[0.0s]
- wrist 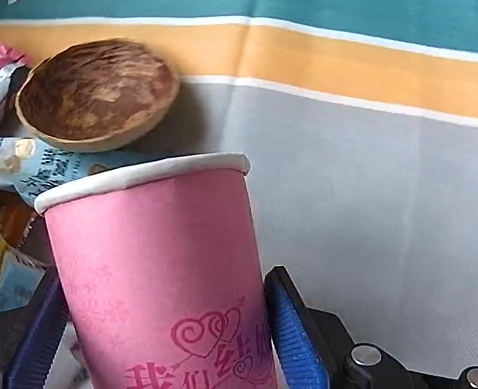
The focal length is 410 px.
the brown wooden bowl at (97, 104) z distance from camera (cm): 26
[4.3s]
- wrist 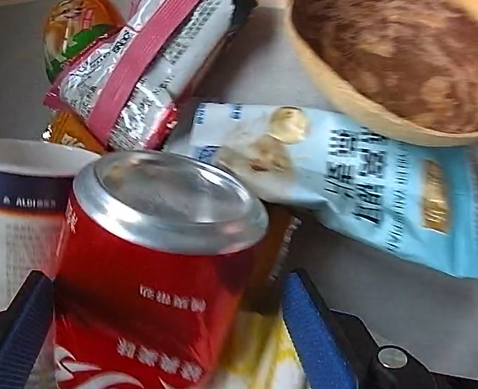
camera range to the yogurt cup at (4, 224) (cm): 11
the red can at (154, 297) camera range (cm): 10
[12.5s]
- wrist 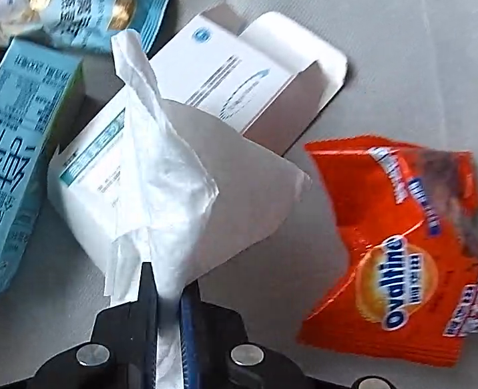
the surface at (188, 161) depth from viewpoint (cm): 11
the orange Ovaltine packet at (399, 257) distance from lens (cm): 13
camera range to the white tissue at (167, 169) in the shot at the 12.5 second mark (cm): 11
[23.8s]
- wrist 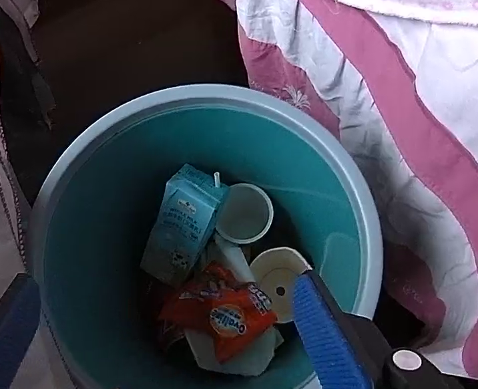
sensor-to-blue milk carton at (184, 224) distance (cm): 36
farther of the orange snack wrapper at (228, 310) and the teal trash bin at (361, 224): orange snack wrapper
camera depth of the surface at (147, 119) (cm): 29
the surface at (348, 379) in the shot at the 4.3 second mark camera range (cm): 8
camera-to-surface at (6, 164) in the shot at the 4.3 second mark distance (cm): 11
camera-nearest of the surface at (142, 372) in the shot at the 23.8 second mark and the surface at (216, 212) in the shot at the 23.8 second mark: surface at (142, 372) in the shot at the 23.8 second mark
